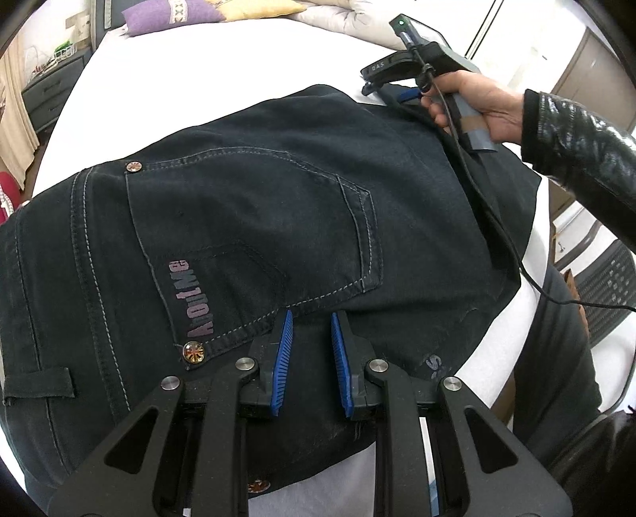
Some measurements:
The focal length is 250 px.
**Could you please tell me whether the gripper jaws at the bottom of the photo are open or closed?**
The gripper jaws are open, with a gap between them.

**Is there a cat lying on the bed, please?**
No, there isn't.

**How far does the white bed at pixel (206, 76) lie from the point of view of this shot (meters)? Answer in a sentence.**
In this image, the depth of the white bed at pixel (206, 76) is roughly 0.299 metres.

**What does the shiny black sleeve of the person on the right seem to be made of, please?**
Leather or imitation leather

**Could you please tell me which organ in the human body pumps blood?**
The heart

